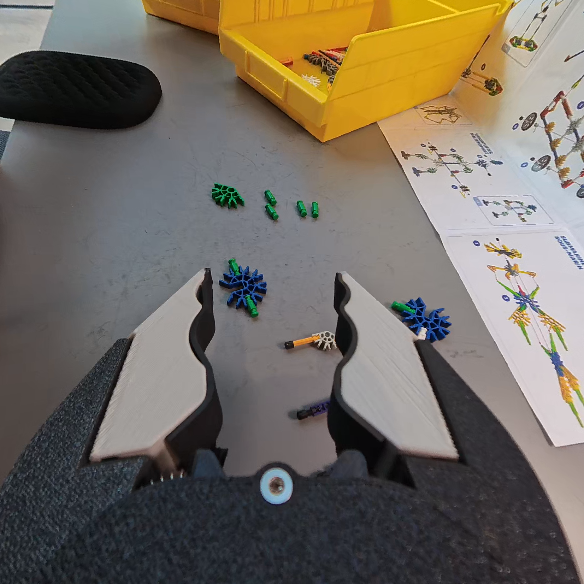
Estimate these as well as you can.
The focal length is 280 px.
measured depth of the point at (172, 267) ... 0.230 m
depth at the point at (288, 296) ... 0.231 m
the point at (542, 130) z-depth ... 0.351 m
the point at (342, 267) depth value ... 0.254 m
